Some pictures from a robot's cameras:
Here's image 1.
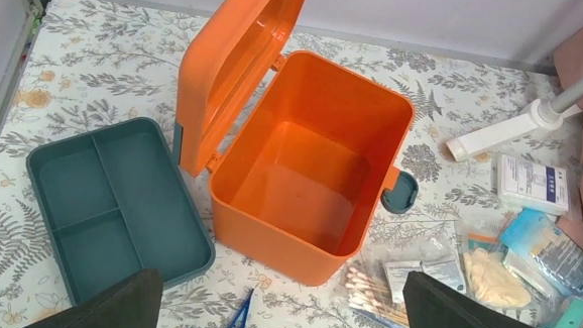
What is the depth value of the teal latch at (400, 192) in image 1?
455 millimetres
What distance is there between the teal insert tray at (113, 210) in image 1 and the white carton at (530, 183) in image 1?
545 millimetres
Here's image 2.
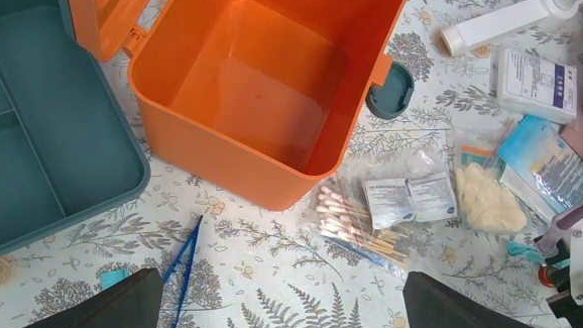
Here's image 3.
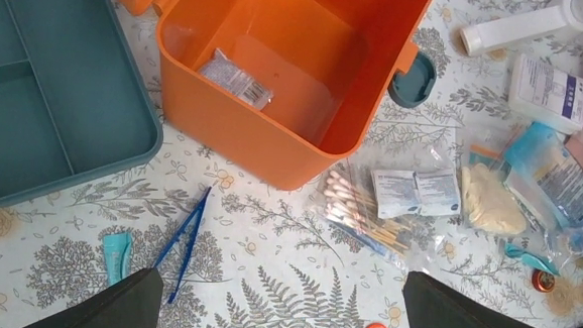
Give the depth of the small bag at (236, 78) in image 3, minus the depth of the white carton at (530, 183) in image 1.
-191 millimetres
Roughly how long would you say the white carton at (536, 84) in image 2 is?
101 millimetres
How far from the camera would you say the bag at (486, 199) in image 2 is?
462 millimetres
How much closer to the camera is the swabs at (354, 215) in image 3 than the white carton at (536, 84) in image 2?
76 millimetres
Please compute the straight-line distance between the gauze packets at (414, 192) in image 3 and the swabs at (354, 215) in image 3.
71 millimetres
